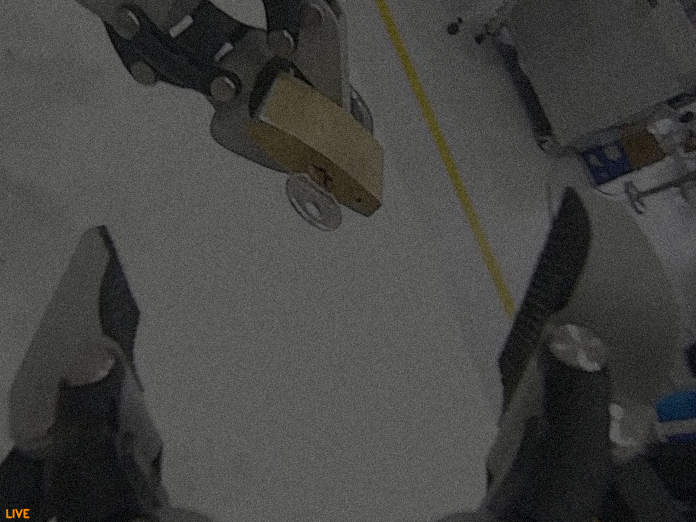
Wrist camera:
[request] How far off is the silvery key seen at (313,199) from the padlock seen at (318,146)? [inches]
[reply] roughly 0.8 inches
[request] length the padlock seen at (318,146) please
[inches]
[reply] roughly 1.8 inches
